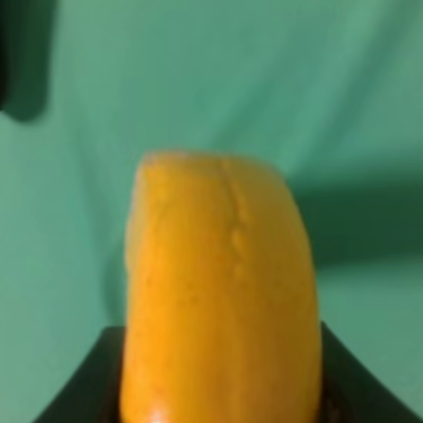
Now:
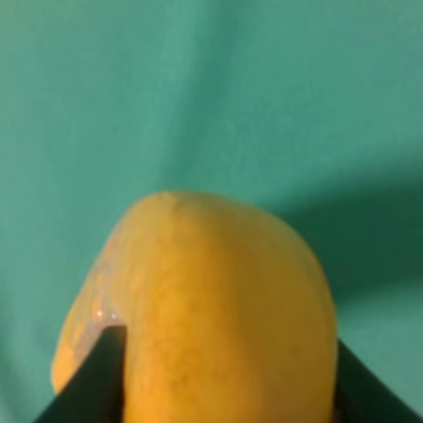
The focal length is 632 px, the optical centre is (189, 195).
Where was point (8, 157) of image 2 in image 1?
[158, 97]
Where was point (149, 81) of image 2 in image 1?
[318, 38]
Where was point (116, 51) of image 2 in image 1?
[289, 5]
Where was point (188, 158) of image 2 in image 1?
[346, 119]
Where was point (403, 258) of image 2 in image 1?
out of view
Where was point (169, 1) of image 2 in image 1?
out of view
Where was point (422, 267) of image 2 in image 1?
out of view
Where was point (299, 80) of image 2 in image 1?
out of view
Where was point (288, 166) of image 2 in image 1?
out of view
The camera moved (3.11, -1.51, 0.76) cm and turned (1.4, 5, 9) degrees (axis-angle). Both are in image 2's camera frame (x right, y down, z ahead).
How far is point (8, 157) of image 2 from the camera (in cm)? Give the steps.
Same point in image 1: (158, 97)
Lens distortion: small
Corrected for the turn = (158, 97) rotated by (-1.4, -5, -9) degrees = (89, 122)
Shift in x = 89 - 8 = 81 px
Pixels from centre = 89 - 189 = -100 px
Depth = (focal length * move right - pixels from centre * move ahead) / shift = (632 * 3.11 - (-100) * 0.76) / 81 = (1965.52 - (-76)) / 81 = 2041.52 / 81 = 25.2 cm
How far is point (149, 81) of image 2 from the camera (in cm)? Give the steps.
Same point in image 1: (318, 38)
Lens distortion: small
Corrected for the turn = (318, 38) rotated by (-1.4, -5, -9) degrees = (237, 42)
Shift in x = 237 - 149 = 88 px
Pixels from centre = 237 - 189 = 48 px
Depth = (focal length * move right - pixels from centre * move ahead) / shift = (632 * 3.11 - 48 * 0.76) / 88 = (1965.52 - 36.48) / 88 = 1929.04 / 88 = 21.9 cm
